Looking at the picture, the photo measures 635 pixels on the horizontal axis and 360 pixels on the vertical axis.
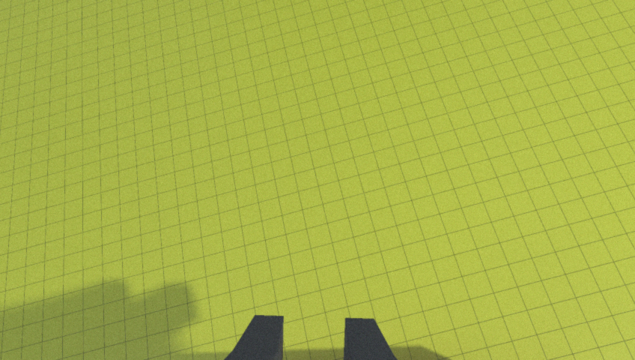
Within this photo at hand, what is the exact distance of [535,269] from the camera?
186 mm

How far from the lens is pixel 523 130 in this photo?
21.0cm

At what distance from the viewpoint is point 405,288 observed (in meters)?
0.190

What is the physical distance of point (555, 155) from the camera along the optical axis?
0.203 meters

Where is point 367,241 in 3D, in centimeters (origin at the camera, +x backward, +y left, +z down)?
(-20.0, -1.8, 2.2)

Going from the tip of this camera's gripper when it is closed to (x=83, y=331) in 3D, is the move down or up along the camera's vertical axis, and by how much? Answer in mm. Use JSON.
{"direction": "down", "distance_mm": 23}

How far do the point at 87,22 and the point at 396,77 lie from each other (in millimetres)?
160

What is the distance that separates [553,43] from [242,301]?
0.160 metres

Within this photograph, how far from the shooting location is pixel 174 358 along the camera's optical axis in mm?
193

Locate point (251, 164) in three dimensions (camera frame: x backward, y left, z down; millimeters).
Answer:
(-224, 27, -6)

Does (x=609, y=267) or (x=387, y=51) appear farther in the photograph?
(x=387, y=51)

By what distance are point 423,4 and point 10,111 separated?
19.8 cm

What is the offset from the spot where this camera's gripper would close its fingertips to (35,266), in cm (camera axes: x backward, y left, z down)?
(-10.8, 11.1, 0.2)

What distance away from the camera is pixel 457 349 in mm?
178

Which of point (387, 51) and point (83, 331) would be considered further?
point (387, 51)

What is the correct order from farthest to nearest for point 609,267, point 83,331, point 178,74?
1. point 178,74
2. point 83,331
3. point 609,267

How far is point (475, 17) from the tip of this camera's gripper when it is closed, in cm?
17.6

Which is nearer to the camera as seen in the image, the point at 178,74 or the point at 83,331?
the point at 83,331

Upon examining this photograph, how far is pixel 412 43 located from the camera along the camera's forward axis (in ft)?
0.781

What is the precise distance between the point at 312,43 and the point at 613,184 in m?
0.134

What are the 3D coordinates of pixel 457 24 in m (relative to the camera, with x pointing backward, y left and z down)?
(-0.238, -0.060, -0.067)

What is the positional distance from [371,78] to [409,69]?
0.64 inches

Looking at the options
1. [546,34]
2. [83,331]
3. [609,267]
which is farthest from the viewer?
[546,34]

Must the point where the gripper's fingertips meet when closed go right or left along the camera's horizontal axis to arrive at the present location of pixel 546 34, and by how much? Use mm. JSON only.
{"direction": "right", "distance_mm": 95}

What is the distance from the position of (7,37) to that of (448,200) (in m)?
0.238

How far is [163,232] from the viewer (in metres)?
0.217

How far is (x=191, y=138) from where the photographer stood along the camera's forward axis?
0.772 feet
